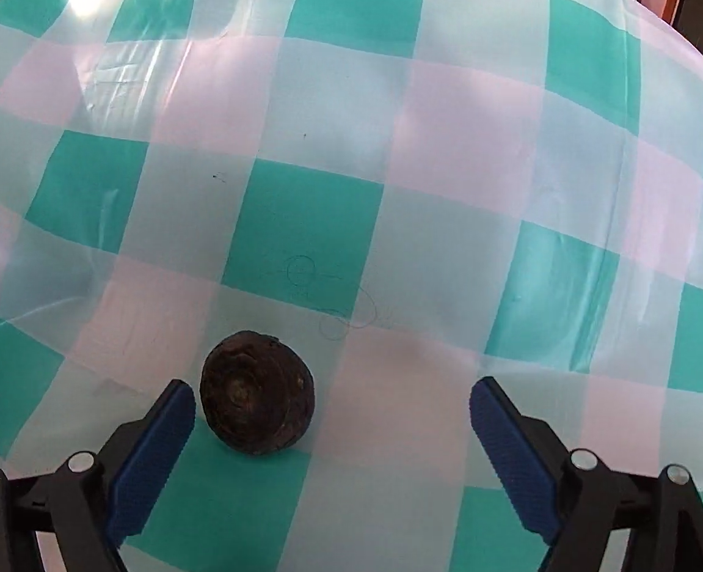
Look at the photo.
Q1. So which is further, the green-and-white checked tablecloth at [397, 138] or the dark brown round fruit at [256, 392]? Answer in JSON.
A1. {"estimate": "green-and-white checked tablecloth"}

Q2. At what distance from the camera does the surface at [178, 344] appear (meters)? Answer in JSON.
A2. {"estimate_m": 0.141}

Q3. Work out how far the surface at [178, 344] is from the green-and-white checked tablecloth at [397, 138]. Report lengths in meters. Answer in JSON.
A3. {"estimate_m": 0.122}

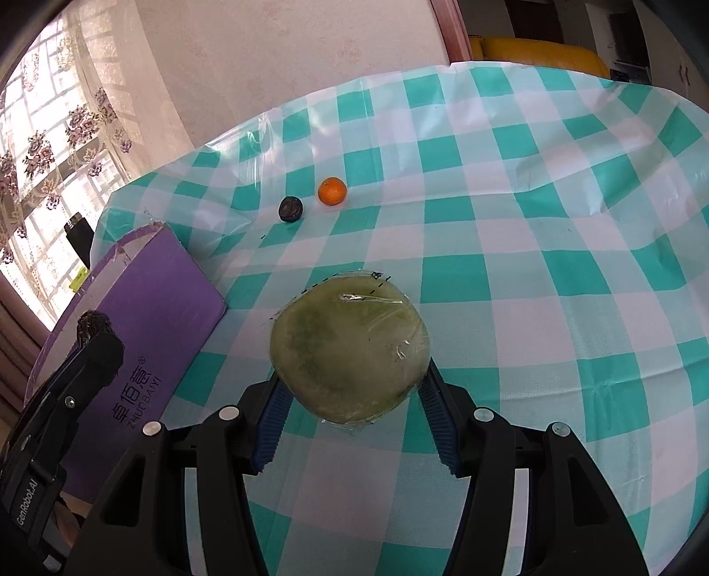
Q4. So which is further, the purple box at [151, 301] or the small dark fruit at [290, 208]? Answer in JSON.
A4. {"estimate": "small dark fruit"}

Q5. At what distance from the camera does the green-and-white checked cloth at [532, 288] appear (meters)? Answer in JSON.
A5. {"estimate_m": 0.185}

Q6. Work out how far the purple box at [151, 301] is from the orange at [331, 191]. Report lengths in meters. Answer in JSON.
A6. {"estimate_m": 0.272}

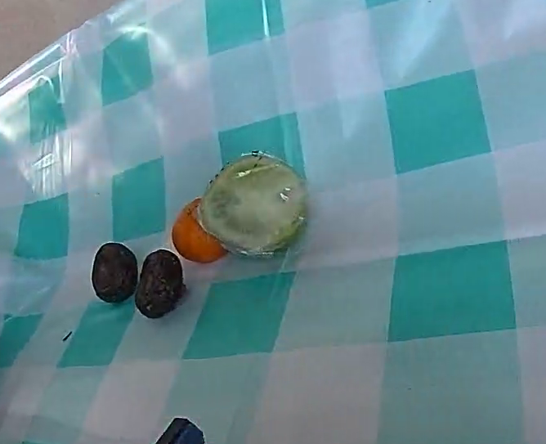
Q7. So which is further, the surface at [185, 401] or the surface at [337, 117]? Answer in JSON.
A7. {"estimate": "surface at [337, 117]"}

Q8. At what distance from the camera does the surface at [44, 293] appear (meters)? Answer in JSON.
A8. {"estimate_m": 0.402}

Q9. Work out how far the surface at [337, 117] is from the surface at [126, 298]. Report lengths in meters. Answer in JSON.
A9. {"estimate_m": 0.183}

